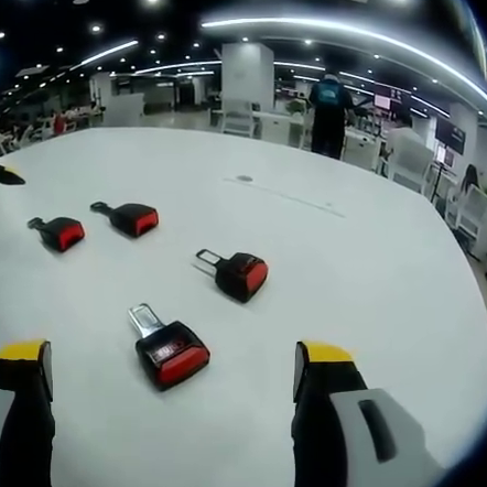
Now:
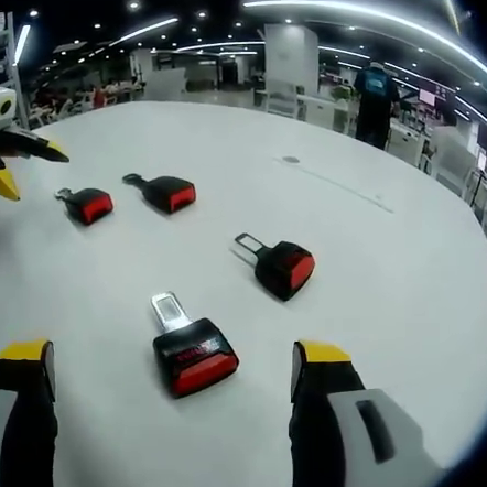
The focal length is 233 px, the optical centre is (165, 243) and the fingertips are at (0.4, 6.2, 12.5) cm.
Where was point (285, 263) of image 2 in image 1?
[241, 270]
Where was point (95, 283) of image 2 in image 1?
[75, 302]
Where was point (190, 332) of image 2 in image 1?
[166, 332]
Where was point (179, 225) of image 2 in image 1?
[144, 247]
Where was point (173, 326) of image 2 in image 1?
[150, 331]
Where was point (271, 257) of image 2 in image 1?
[228, 267]
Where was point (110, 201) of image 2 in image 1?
[82, 228]
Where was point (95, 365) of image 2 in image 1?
[84, 370]
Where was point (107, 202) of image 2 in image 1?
[79, 229]
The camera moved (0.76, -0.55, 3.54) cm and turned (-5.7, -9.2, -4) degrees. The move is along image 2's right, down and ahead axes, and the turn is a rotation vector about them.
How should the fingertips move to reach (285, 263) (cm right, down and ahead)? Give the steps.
In image 1: (241, 270)
Lens distortion: too large to triangulate
Estimated depth ≈ 19.5 cm
Right of the camera ≈ 11.1 cm
Down from the camera ≈ 1.9 cm
Offset = (right, down, depth) − fingertips = (11.1, 1.9, 19.5) − (0.4, 6.2, 12.5) = (10.7, -4.3, 7.0) cm
Between the fingers? no
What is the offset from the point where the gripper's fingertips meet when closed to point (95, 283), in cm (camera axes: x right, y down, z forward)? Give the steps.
In image 1: (75, 302)
Lens distortion: too large to triangulate
Estimated depth ≈ 23.7 cm
Right of the camera ≈ -7.5 cm
Down from the camera ≈ 4.3 cm
Offset = (right, down, depth) − fingertips = (-7.5, 4.3, 23.7) − (0.4, 6.2, 12.5) = (-7.9, -1.9, 11.2) cm
Between the fingers? no
